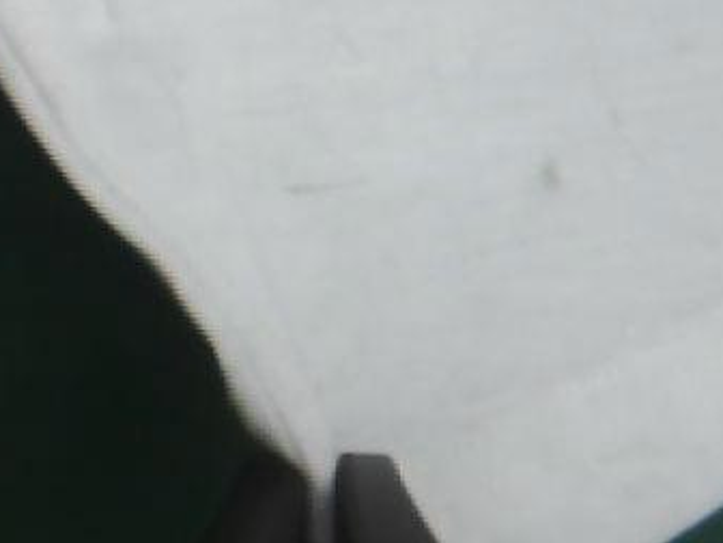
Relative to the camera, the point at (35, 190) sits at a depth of 0.146 m.
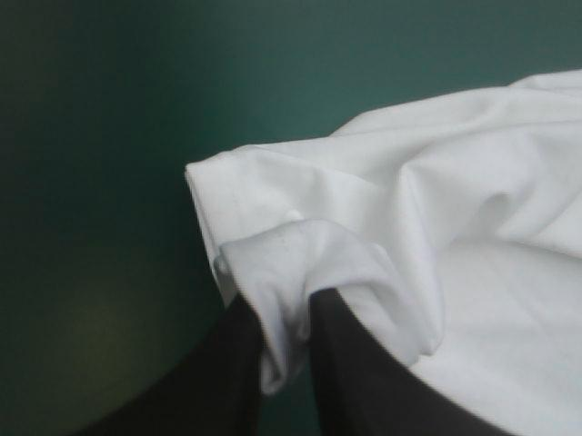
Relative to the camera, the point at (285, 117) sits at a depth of 0.227 m.
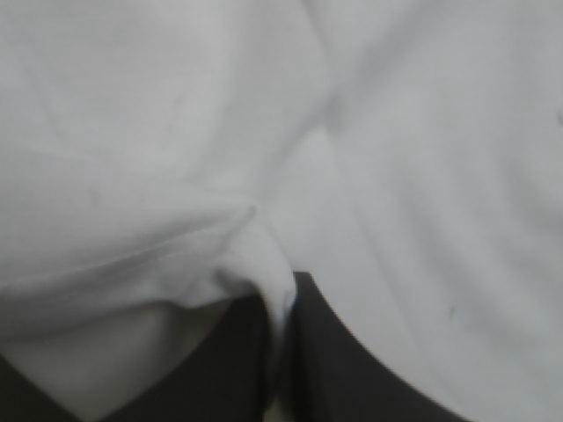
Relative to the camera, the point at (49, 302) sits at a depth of 0.107 m.
